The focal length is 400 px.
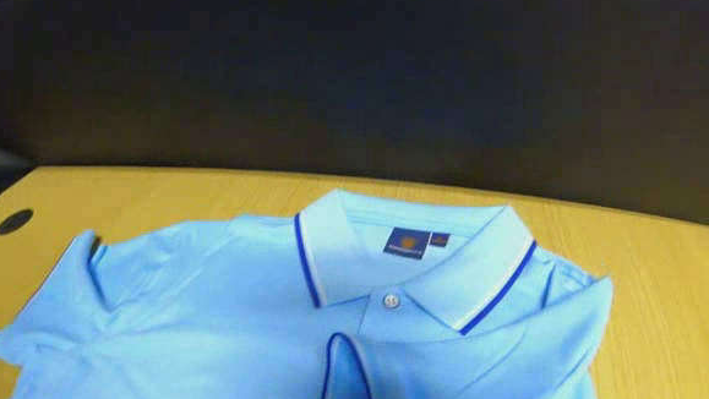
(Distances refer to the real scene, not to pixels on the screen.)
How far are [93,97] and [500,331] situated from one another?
0.393 metres

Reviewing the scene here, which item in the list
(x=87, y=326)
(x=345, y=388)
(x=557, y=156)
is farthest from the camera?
(x=557, y=156)

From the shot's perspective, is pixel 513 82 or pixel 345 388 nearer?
pixel 345 388

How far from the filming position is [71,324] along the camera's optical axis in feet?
0.663

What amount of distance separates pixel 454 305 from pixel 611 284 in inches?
4.43

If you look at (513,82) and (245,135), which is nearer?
(513,82)

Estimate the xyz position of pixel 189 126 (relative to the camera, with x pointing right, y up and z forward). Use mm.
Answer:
(-147, 79, 329)

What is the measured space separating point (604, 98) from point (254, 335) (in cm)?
29.3

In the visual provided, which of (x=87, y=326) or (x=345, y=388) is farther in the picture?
(x=87, y=326)

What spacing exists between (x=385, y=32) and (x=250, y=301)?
0.211 m

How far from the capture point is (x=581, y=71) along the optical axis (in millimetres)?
220

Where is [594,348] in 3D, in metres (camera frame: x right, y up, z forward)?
(0.145, -0.090, 0.183)

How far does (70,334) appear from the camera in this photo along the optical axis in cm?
19.5

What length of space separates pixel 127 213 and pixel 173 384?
218mm

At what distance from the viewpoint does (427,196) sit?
1.116 ft

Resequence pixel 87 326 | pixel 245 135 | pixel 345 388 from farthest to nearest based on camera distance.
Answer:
pixel 245 135 → pixel 87 326 → pixel 345 388

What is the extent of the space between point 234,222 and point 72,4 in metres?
0.246

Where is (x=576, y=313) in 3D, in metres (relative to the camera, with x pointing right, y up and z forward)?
(0.141, -0.073, 0.207)

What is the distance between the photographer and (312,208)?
1.017ft

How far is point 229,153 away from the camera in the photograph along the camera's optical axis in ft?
1.170

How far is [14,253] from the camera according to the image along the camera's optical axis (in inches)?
10.75

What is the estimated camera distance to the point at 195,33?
24.0cm

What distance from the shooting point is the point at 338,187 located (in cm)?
35.2
